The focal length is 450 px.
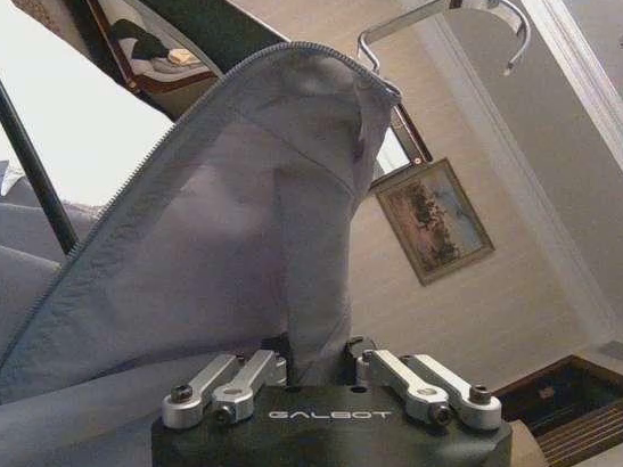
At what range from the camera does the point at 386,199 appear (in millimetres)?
3578

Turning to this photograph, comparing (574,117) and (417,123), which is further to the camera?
(417,123)

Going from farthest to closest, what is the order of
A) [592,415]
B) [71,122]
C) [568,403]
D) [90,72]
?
[568,403], [592,415], [90,72], [71,122]

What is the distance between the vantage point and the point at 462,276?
3525 mm

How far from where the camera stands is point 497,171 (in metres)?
3.548

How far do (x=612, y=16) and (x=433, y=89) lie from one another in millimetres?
1443

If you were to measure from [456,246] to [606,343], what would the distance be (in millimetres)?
1274

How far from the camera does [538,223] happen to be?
350.9cm

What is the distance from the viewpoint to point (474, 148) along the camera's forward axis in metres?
3.566

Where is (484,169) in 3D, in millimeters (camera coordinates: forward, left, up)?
(3554, -1352, 502)

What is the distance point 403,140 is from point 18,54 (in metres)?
3.127

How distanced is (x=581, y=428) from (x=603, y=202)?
4.507 feet

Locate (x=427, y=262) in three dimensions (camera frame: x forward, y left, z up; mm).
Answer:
(3539, -908, -230)

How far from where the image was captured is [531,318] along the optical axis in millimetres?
3481

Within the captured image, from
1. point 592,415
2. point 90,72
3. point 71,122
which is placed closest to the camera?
point 71,122

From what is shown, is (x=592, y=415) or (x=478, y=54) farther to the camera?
(x=478, y=54)

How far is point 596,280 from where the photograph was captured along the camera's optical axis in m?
3.415

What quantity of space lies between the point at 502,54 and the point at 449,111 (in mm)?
613

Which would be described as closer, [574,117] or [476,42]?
[574,117]

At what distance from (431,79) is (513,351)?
7.318 ft

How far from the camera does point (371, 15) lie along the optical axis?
3663mm

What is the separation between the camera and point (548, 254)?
11.467ft

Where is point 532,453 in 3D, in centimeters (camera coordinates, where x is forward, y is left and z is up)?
(207.0, -102.4, -102.4)
